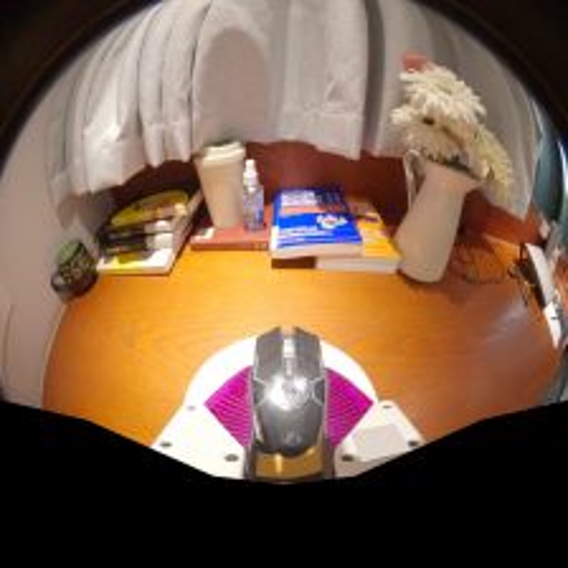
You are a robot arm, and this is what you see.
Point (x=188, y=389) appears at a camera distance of 23.3 cm.
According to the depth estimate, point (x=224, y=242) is 39.4 cm from the camera.
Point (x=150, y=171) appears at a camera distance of 41.8 cm.
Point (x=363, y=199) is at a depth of 47.7 cm.
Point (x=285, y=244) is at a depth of 34.4 cm.
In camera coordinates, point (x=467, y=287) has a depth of 34.8 cm.
